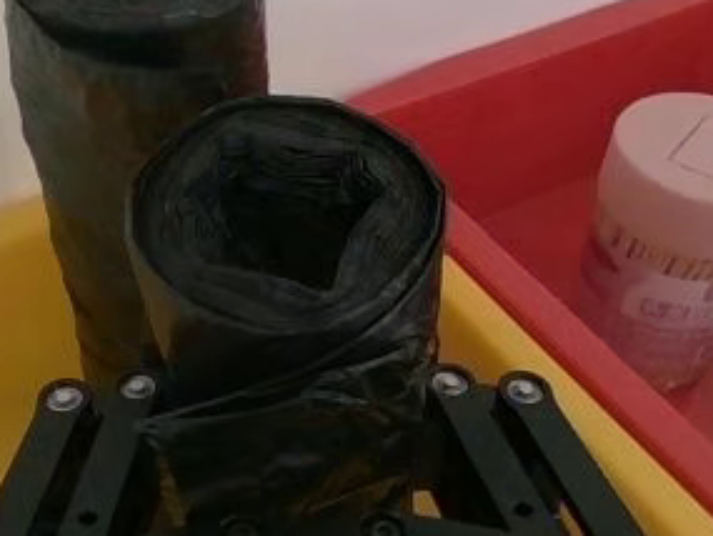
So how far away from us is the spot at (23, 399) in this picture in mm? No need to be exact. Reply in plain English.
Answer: 284 mm from the camera.
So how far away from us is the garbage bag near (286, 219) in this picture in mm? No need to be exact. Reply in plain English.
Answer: 150 mm from the camera.
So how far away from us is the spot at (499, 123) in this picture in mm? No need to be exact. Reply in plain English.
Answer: 337 mm from the camera.
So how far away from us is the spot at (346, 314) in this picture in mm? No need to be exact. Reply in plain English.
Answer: 128 mm from the camera.
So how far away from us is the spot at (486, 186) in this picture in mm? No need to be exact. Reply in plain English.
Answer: 355 mm from the camera.
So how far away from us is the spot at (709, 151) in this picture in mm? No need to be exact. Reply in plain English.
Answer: 272 mm from the camera.
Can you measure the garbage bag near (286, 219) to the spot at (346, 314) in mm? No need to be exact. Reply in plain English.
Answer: approx 28 mm
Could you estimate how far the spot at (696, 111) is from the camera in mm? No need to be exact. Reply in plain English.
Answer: Somewhere near 284 mm.
